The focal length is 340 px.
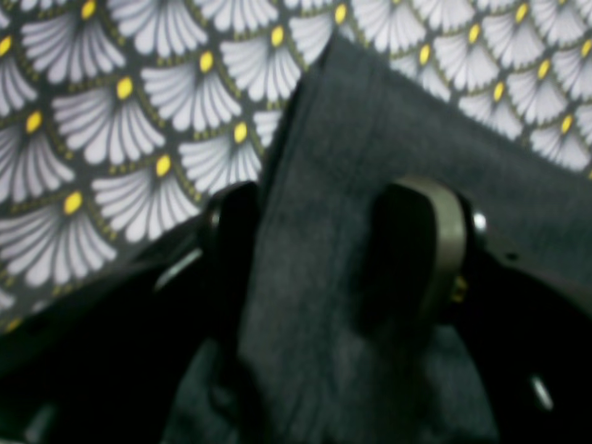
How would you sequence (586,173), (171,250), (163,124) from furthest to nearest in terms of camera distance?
1. (586,173)
2. (163,124)
3. (171,250)

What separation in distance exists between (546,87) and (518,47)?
20 millimetres

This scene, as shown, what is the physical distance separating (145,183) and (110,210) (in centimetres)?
1.2

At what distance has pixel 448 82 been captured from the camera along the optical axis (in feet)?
0.391

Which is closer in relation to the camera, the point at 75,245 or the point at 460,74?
the point at 75,245

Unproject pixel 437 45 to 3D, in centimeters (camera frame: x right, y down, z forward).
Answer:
(5.3, -6.5, 11.9)

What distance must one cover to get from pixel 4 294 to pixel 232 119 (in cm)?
7.7

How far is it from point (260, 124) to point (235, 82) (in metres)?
0.015

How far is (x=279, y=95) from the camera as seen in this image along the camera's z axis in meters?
0.110

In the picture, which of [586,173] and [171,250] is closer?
[171,250]

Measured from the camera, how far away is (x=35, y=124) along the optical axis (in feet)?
0.325

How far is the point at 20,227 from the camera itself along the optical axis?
0.318 ft

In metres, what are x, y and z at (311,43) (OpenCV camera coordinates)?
(0.006, -0.060, 0.113)

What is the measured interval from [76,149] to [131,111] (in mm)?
18

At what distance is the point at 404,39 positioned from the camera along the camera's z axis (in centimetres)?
11.7

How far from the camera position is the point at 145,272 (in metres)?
0.071

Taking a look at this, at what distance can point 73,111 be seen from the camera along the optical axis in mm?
101

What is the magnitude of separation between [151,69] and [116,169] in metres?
0.031

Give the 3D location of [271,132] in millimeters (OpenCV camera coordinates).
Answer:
(-7, -29, 108)

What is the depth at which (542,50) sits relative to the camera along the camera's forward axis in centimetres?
12.5

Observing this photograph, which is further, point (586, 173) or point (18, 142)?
point (586, 173)

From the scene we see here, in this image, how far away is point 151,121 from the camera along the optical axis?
104 millimetres

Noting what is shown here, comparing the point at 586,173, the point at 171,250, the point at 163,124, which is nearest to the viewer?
the point at 171,250
